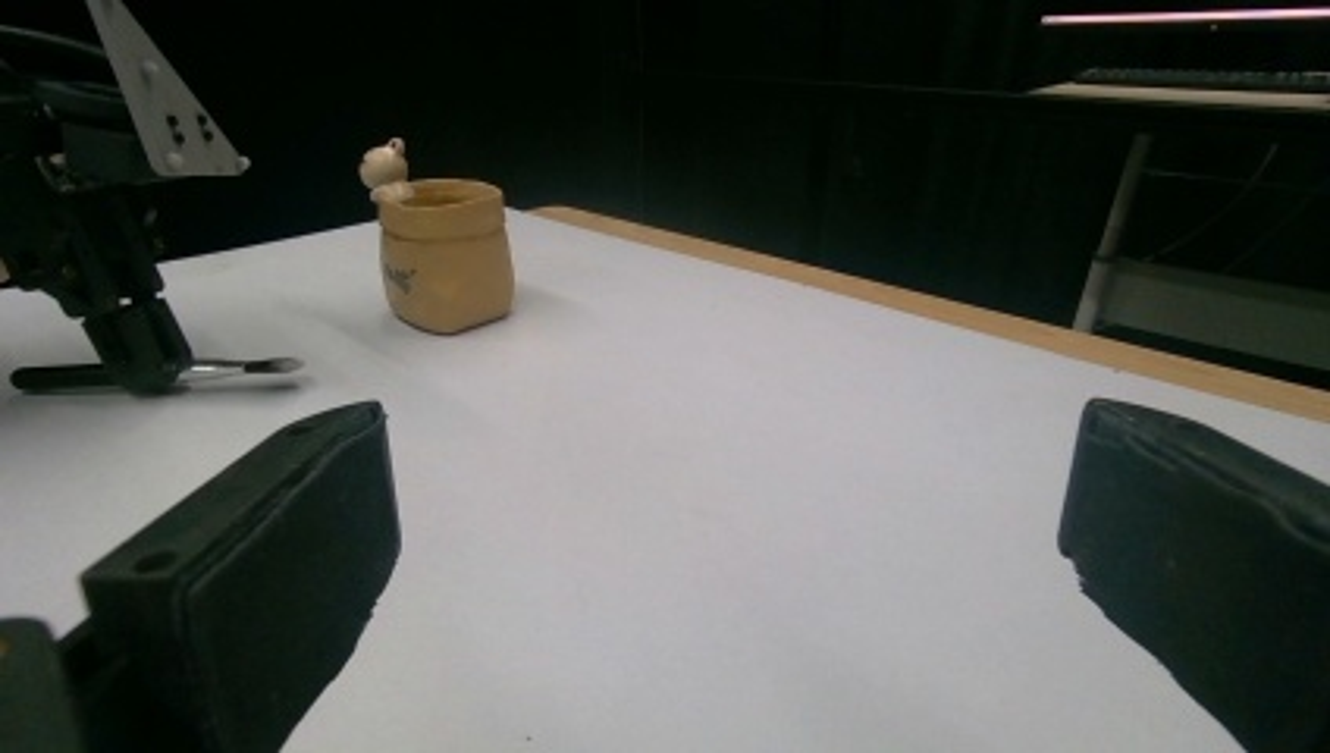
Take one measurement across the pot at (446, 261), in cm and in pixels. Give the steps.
Physical span ≈ 7.3 cm
Opposite edges: (379, 246), (502, 222)
Span in pixels = √((502 − 379)² + (246 − 222)²) = 125 px
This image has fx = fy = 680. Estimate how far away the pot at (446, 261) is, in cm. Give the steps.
Depth = focal length × physical span ÷ span in pixels = 680 × 7.3 ÷ 125 = 39.7 cm
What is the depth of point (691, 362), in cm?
37.8
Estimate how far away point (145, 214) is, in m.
0.339
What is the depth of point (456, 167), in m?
1.082
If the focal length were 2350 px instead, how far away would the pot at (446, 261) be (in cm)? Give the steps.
Depth = focal length × physical span ÷ span in pixels = 2350 × 7.3 ÷ 125 = 137.2 cm
